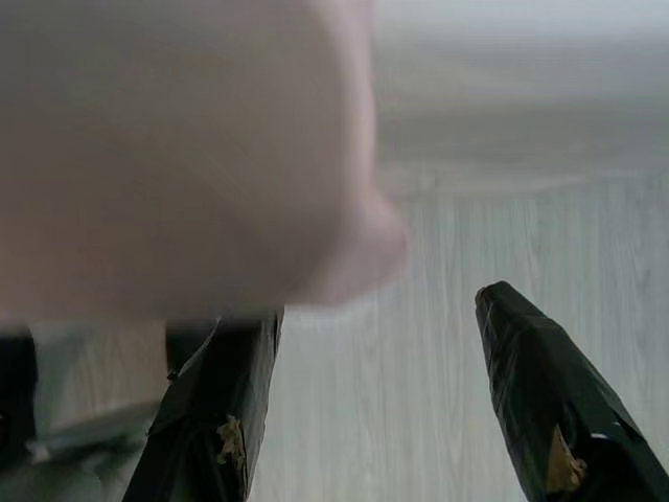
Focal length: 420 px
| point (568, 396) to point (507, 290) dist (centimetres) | 3.0 |
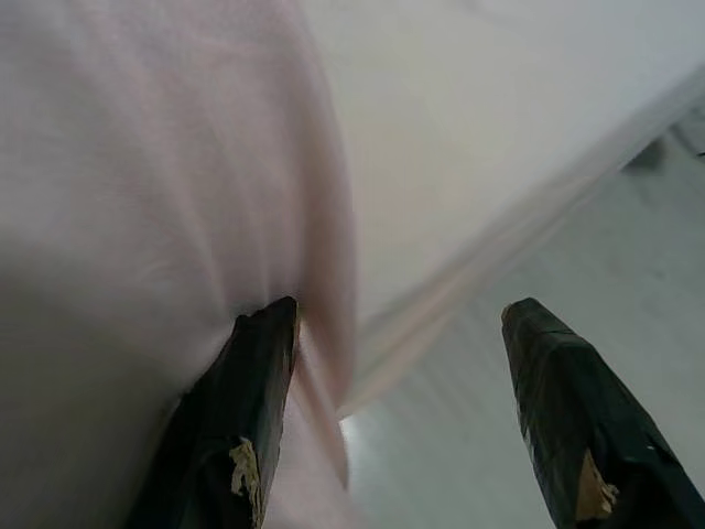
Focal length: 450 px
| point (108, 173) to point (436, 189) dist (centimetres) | 17.5 |
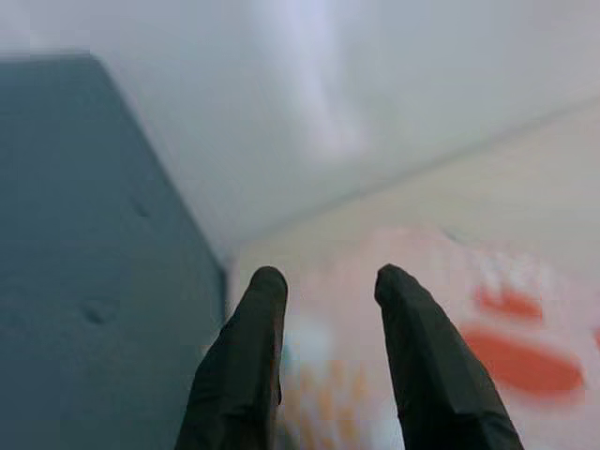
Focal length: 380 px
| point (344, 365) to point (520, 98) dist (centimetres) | 67.2 |
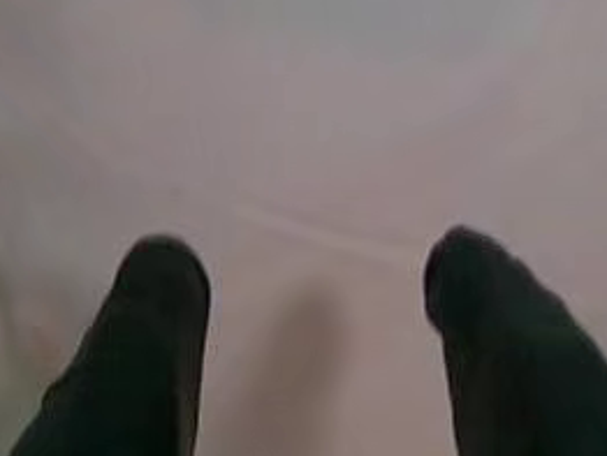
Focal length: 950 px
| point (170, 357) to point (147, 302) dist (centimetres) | 0.9 |
